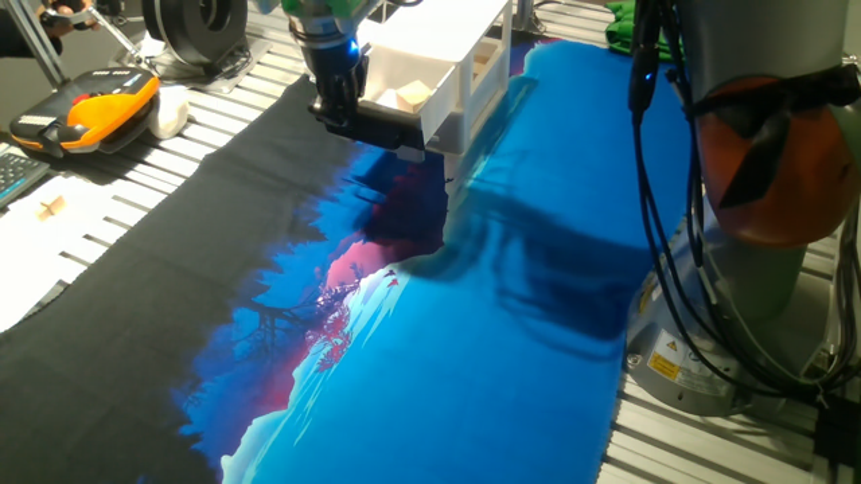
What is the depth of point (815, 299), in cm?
65.2
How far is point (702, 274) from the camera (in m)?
0.67
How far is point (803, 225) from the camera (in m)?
0.48
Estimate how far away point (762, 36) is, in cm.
45.6
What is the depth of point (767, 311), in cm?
63.9
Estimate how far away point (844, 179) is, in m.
0.47
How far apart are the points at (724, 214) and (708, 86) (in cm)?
10.6
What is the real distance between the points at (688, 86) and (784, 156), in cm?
10.1
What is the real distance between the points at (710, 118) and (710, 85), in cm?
2.7
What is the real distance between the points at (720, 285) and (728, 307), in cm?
2.4
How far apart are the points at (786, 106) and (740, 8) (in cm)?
8.0
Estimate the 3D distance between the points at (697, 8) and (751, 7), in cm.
4.2
